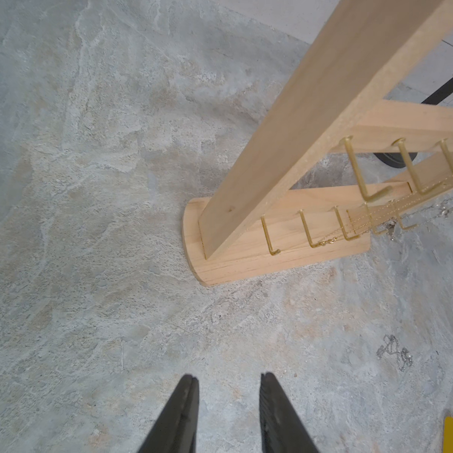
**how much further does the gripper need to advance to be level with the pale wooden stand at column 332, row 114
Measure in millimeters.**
43mm

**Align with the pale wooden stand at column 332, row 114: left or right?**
right

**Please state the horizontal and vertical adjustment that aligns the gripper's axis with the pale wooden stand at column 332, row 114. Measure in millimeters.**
right by 38mm / up by 84mm

